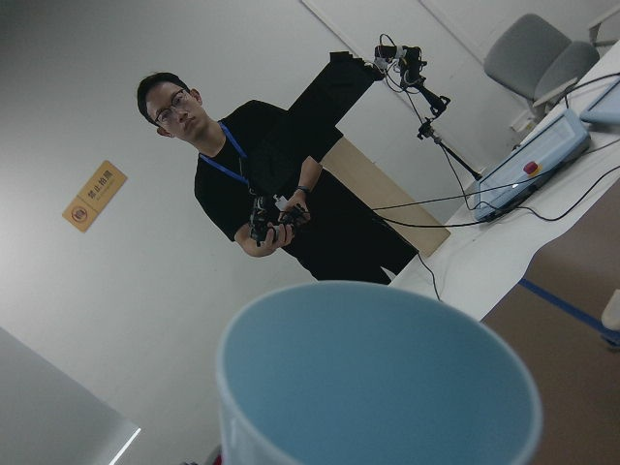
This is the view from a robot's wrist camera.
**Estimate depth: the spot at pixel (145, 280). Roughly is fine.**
256 centimetres

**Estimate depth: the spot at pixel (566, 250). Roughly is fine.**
58 centimetres

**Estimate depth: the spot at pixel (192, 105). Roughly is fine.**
152 centimetres

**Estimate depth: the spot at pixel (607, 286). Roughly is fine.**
48 centimetres

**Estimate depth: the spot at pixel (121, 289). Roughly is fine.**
257 centimetres

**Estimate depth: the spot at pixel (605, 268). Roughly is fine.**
50 centimetres

